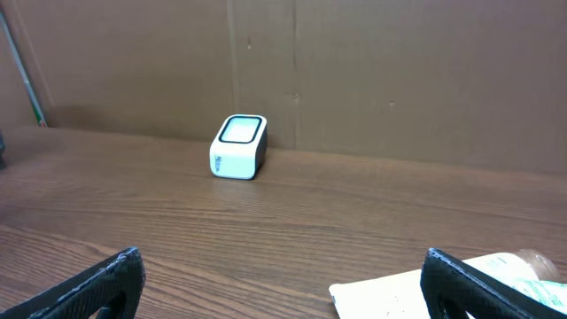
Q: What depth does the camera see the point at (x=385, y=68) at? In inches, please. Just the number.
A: 21
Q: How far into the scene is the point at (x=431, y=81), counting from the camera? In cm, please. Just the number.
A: 52
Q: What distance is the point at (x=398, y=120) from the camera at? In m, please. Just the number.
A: 0.57
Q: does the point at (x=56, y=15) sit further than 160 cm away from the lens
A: No
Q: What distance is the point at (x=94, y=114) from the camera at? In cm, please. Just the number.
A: 84
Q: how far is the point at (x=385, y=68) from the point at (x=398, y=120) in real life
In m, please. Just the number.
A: 0.10
